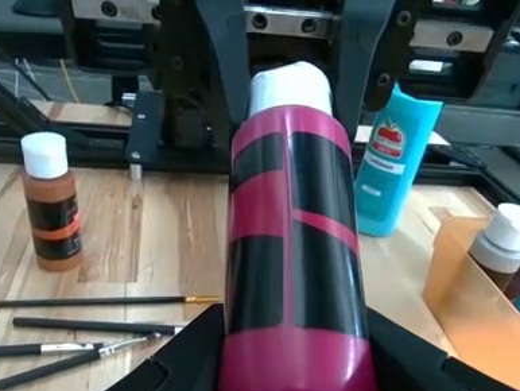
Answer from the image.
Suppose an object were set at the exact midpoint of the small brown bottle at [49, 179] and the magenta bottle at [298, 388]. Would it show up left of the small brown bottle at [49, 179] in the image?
no
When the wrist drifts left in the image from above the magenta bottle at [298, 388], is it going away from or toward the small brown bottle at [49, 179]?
toward
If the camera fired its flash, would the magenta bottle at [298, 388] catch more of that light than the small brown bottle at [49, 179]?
yes
